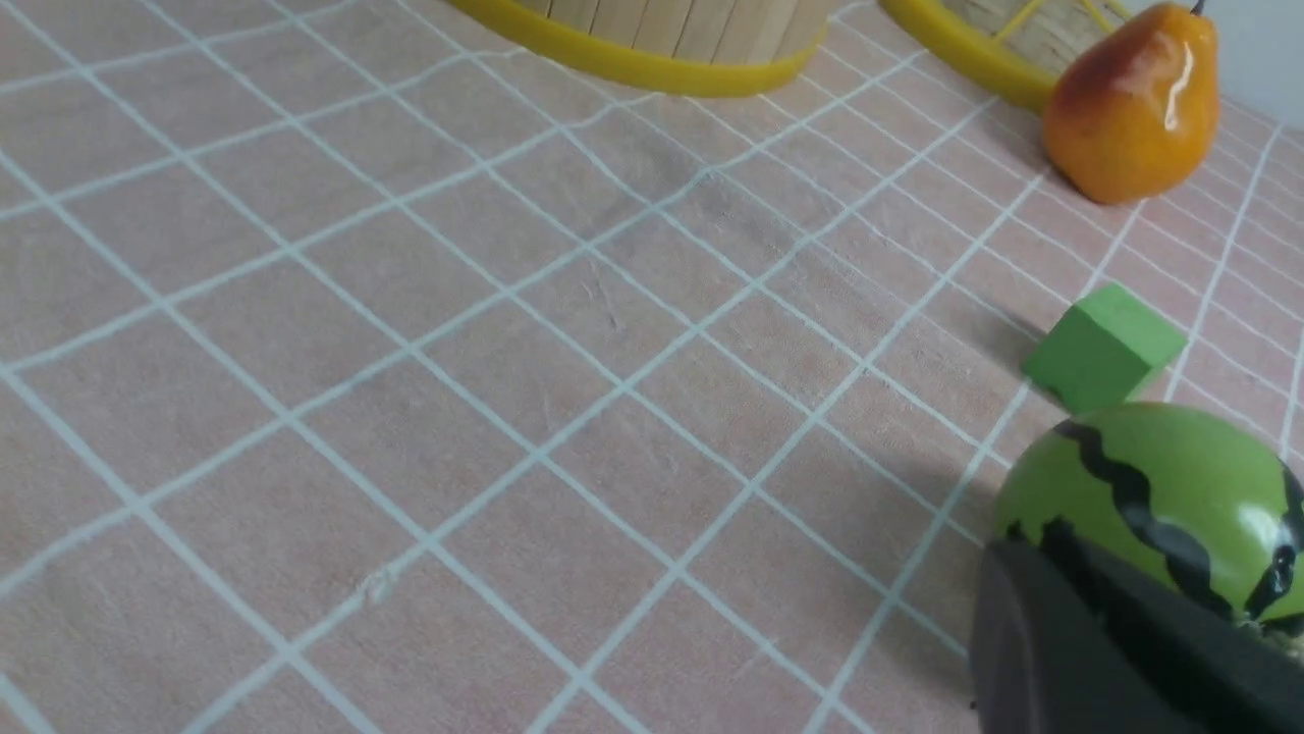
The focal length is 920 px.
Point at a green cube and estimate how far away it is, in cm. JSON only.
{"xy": [1111, 345], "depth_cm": 31.7}
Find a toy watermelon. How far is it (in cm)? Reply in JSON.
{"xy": [1170, 487], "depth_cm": 21.0}
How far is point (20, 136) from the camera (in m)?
0.26
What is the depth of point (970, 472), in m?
0.30
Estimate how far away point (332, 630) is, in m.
0.20
